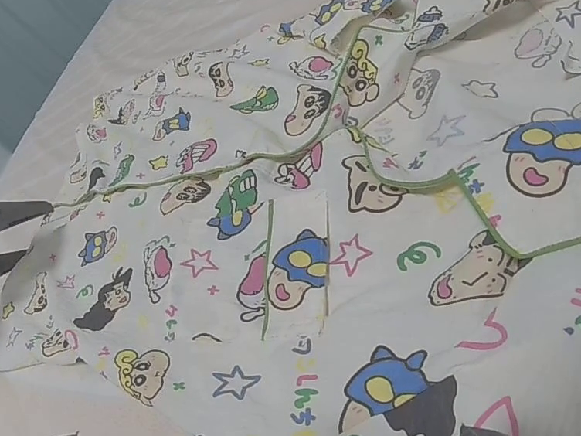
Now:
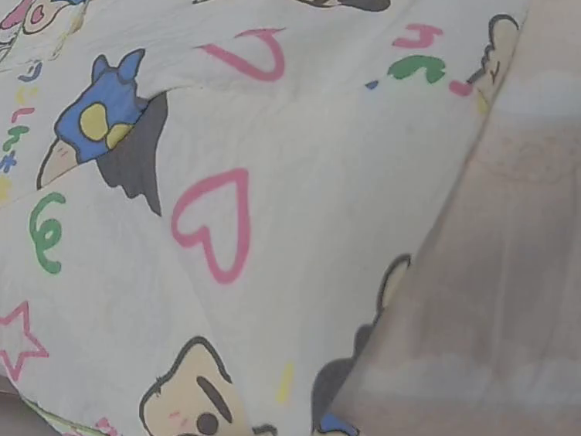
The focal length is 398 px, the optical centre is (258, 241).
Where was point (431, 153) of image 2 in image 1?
out of view
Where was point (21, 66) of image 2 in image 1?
[289, 339]
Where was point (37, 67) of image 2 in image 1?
[307, 342]
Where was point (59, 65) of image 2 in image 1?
[327, 342]
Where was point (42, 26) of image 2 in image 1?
[292, 305]
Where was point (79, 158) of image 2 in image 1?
[371, 413]
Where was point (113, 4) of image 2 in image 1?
[358, 295]
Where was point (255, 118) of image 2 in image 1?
[502, 389]
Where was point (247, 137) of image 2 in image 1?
[502, 402]
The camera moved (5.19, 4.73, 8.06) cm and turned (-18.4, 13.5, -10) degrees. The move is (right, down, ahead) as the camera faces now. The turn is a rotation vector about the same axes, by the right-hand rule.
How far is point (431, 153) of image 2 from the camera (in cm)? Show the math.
Match in image 1: out of view, so can't triangulate
Depth ≈ 8.0 cm
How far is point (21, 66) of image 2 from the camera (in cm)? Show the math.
Match in image 1: (289, 339)
Lens distortion: too large to triangulate
Depth ≈ 12.9 cm
